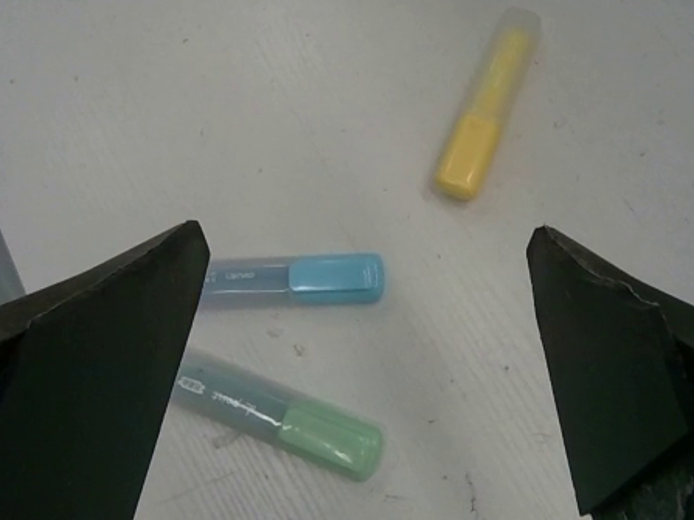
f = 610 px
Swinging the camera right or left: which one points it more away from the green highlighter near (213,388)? Right.
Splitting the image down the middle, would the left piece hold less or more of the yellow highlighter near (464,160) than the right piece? Less.
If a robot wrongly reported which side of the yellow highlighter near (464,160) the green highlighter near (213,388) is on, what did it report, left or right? Right.
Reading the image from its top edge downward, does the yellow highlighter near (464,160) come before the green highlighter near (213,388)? Yes.
